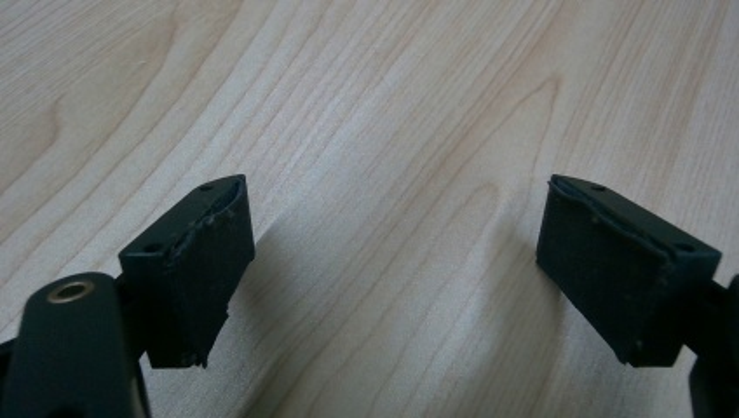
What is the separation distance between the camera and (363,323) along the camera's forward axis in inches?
3.77

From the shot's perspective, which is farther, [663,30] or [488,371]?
[663,30]

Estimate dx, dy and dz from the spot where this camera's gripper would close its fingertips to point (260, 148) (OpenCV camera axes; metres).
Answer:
(-0.038, -0.014, 0.009)

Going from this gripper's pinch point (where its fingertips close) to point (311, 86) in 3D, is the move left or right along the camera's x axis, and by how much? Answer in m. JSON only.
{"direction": "left", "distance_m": 0.024}

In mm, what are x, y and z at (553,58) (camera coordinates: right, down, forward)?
(64, -53, 131)

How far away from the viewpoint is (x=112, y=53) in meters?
0.132

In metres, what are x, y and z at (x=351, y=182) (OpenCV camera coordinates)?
(-0.005, -0.008, 0.112)

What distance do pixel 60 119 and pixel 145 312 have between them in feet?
0.317

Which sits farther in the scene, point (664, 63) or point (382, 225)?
point (664, 63)

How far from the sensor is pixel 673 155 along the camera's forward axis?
115 mm

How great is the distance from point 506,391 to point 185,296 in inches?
2.90

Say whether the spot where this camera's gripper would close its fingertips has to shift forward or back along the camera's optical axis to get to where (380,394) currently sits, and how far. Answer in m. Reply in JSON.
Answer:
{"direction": "back", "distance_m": 0.019}

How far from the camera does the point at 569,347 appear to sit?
0.304ft

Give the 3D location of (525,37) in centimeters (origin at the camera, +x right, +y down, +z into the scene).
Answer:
(5.6, -6.2, 13.5)

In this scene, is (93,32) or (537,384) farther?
(93,32)

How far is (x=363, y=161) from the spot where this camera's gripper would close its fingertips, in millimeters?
14

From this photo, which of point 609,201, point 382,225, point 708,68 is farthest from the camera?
point 708,68

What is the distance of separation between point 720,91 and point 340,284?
14.1 cm

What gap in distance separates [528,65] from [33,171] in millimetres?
162

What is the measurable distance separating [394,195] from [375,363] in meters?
0.045

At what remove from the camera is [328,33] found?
0.135 meters

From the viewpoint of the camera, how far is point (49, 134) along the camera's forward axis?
0.388 feet

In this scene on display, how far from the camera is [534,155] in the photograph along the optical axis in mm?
115

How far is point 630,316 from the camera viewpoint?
0.064 meters

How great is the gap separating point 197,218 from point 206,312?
1.8cm

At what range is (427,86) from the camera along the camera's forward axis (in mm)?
126

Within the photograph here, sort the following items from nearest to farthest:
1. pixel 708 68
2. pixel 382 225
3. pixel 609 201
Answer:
pixel 609 201, pixel 382 225, pixel 708 68
